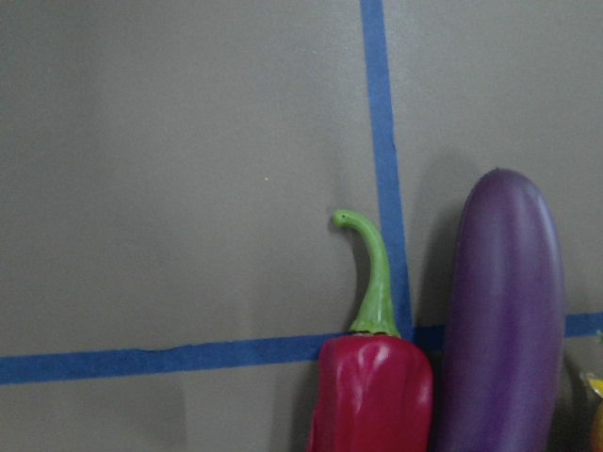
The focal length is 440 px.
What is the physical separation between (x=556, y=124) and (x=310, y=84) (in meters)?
0.113

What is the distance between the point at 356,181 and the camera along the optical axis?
0.183m

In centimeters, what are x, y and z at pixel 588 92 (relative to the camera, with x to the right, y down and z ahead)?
(13.2, -6.2, 20.0)

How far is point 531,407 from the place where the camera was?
146mm

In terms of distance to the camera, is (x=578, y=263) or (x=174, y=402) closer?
(x=174, y=402)

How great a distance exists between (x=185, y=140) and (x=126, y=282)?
0.060m

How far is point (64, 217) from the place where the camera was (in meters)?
0.168

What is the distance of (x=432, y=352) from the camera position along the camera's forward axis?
180 mm

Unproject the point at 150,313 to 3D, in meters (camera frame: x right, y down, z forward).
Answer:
(-0.058, 0.033, 0.169)

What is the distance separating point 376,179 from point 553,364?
0.094 meters

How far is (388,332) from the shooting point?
0.542 ft

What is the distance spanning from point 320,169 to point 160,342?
3.67 inches

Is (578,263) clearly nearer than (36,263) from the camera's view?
No

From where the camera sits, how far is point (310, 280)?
0.580 feet

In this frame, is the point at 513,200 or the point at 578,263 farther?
the point at 578,263

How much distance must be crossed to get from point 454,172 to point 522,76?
0.185 feet

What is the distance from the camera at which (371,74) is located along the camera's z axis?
188 mm

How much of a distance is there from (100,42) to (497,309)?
182 millimetres

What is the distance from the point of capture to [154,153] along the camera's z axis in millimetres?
174

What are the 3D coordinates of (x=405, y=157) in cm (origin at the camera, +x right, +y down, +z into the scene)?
(4.4, -3.0, 18.7)

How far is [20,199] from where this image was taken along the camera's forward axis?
0.166 metres
